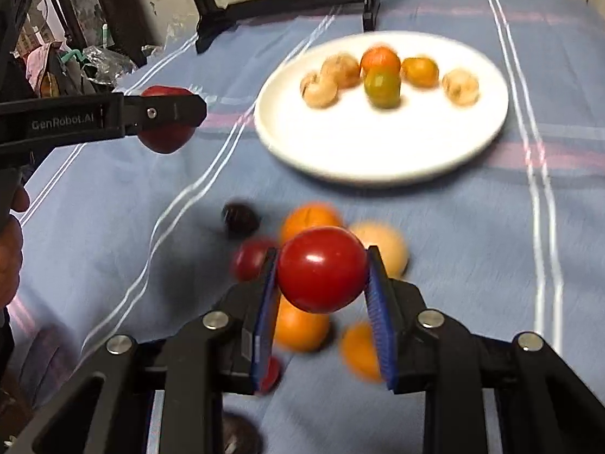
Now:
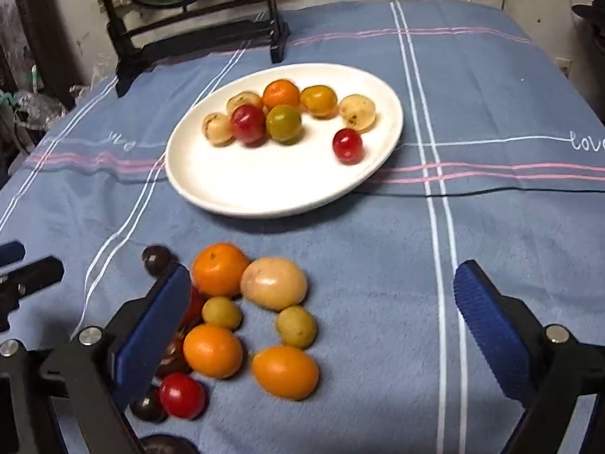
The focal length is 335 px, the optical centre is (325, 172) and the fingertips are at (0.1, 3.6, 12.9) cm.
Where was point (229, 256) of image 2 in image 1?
[325, 219]
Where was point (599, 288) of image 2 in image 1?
out of view
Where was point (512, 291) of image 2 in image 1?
out of view
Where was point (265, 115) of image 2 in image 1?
[362, 80]
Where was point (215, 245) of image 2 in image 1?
[309, 206]
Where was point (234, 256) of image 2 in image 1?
[330, 219]
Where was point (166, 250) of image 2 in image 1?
[250, 207]
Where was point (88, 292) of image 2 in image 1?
[156, 243]
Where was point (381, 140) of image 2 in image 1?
[487, 116]
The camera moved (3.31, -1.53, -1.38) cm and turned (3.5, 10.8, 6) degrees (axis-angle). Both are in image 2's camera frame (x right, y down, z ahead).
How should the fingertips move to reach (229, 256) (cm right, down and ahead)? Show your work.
Match in image 1: (325, 219)
Lens distortion: too large to triangulate
Depth by eye: about 23.2 cm
Right of the camera: about -7.0 cm
Down from the camera: about 6.2 cm
From the fingertips = (right, down, depth) - fingertips = (-7.0, 6.2, 23.2) - (0.1, 3.6, 12.9) = (-7.1, 2.6, 10.3) cm
Between the fingers? no
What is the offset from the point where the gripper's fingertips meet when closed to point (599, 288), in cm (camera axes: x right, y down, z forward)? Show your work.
Match in image 1: out of view, so can't triangulate
Depth by eye: about 17.6 cm
Right of the camera: about 20.6 cm
Down from the camera: about 8.8 cm
From the fingertips = (right, down, depth) - fingertips = (20.6, 8.8, 17.6) - (0.1, 3.6, 12.9) = (20.5, 5.2, 4.7) cm
Between the fingers? no
